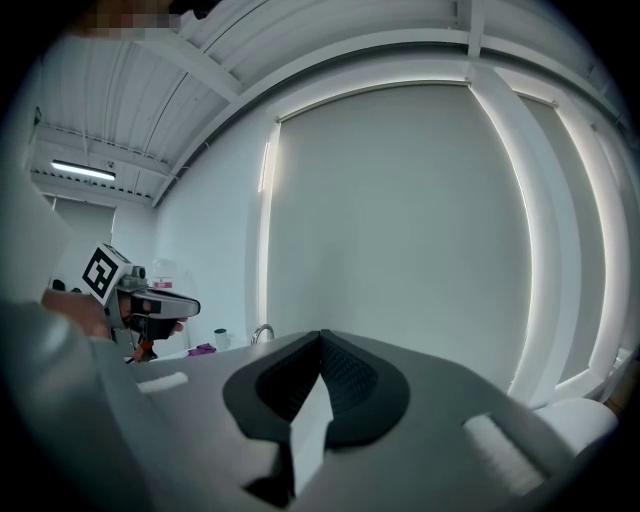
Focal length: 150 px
the point at (412, 172) vs the point at (321, 157), which is further away point at (321, 157)
how far is the point at (228, 347) from the point at (443, 208) in real life
Give it in mm. Roughly is fine. Leave out the unit. 1375
Which is further into the scene, the point at (228, 347) or the point at (432, 304)? point at (228, 347)
Depth estimate for the point at (443, 208), please. Give it in mm. Roughly is fine. Leave out the unit. 559
What is the direct line distance between the point at (432, 304) and the point at (460, 221) (mm)? Roughly is fine. Leave out the unit. 391
Check whether the distance from the camera to the point at (454, 235) is below 390 mm. (Y/N) N
